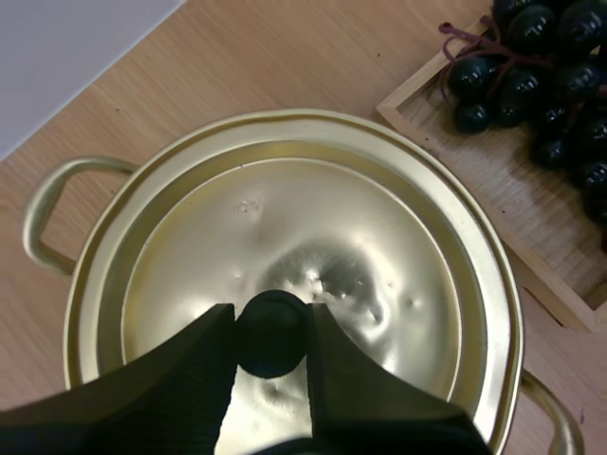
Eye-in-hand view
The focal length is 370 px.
Question: Camera distance of the black knob @ [272, 334]?
Answer: About 0.122 m.

Question: I want to know how far the spot at [8, 151] is from the camera.
Answer: About 0.237 m.

Question: Please determine how far apart the black knob @ [272, 334] and the spot at [512, 315] are.
Answer: About 0.088 m.

Question: How far into the scene is the spot at [195, 352], counting from the camera?
Answer: About 0.089 m.

Question: Give the depth of the spot at [466, 93] relative to the camera.
Answer: About 0.187 m.

